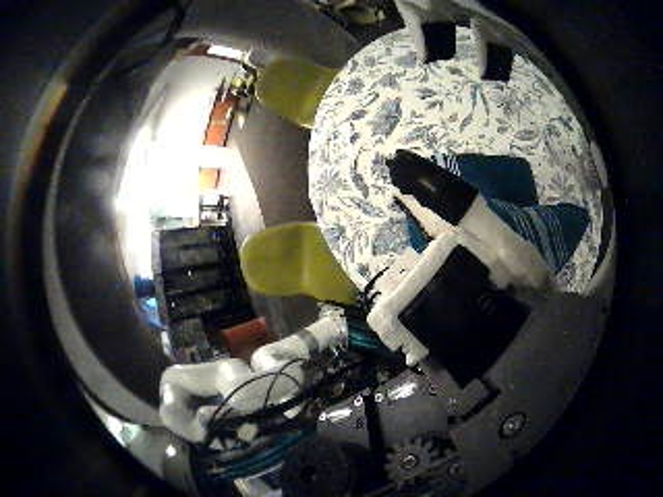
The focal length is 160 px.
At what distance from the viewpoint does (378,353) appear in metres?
0.464

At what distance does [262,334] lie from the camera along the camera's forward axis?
2543 mm

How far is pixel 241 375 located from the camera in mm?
248

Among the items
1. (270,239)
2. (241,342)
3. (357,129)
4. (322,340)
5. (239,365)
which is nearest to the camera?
(239,365)

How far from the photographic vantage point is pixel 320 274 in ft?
3.395

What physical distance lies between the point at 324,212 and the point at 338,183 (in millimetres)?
97

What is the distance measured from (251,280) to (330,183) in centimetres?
75.2

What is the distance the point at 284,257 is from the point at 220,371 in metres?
0.761

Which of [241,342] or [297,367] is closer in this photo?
[297,367]

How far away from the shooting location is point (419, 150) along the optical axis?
0.908ft

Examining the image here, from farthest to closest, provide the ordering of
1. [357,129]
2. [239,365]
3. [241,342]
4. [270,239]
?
[241,342] > [270,239] > [357,129] > [239,365]

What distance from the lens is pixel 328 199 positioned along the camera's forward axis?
45.4 cm

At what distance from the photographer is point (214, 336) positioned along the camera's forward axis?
2615mm

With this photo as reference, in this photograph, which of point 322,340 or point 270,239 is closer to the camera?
point 322,340

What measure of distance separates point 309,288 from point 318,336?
62.9 centimetres

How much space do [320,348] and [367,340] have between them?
16.7cm

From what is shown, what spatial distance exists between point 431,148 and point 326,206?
1.030 ft

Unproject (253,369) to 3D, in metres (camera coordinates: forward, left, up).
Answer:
(0.322, 0.199, -0.332)

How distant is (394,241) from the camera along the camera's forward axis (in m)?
0.337

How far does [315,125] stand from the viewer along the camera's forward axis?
45.6cm

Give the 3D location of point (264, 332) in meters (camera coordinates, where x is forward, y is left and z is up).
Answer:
(2.595, 1.209, -1.644)

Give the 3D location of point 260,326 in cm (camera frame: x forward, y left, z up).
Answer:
(262.1, 129.1, -153.2)
